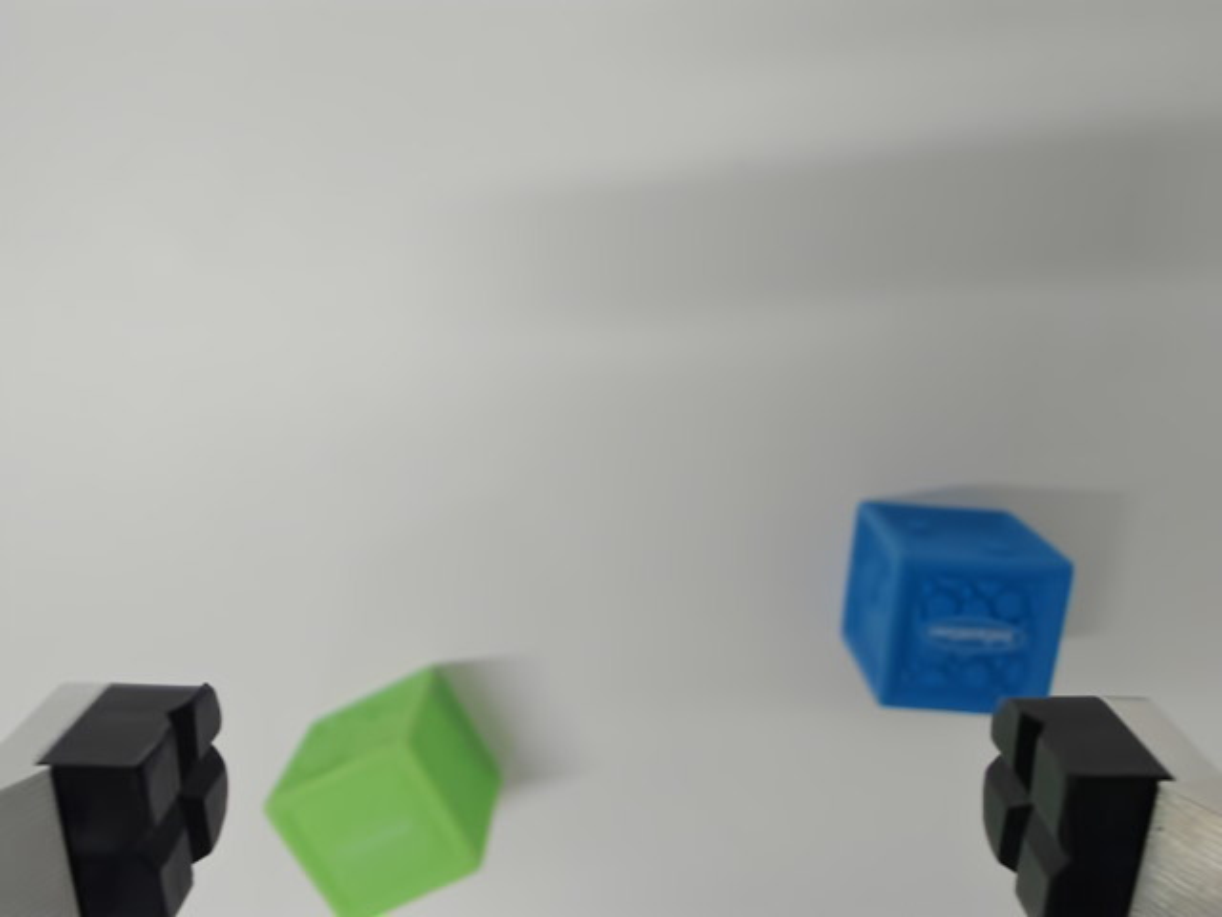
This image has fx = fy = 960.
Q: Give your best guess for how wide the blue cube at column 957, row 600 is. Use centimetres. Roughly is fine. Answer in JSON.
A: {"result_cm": 7}
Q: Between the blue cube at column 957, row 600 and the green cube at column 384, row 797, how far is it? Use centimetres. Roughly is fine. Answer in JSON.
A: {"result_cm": 19}
